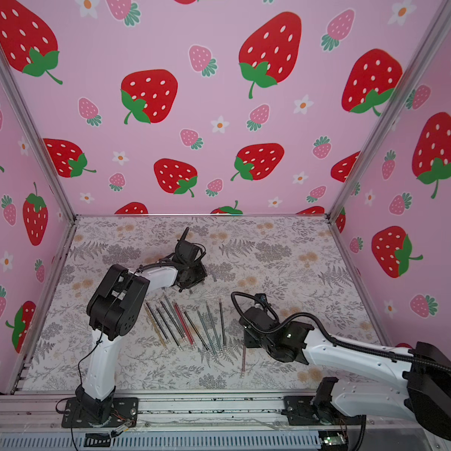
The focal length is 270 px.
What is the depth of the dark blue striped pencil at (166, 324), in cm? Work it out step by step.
Physical span ~ 16.5 cm
Opposite edges: (154, 304), (179, 345)
Apparent span = sqrt((179 - 154)**2 + (345 - 304)**2) = 48 px
Depth = focal length * physical span / apparent span = 270 * 16.5 / 48 = 92.8 cm
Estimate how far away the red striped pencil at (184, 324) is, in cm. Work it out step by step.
Physical span ~ 16.3 cm
Opposite edges: (174, 302), (194, 346)
Apparent span = sqrt((194 - 174)**2 + (346 - 302)**2) = 48 px
Depth = focal length * physical span / apparent span = 270 * 16.3 / 48 = 91.7 cm
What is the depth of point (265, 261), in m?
1.087
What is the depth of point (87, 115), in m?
0.930
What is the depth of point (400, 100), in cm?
86.0
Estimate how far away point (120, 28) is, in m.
0.746
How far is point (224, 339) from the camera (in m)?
0.885
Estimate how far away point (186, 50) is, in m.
0.787
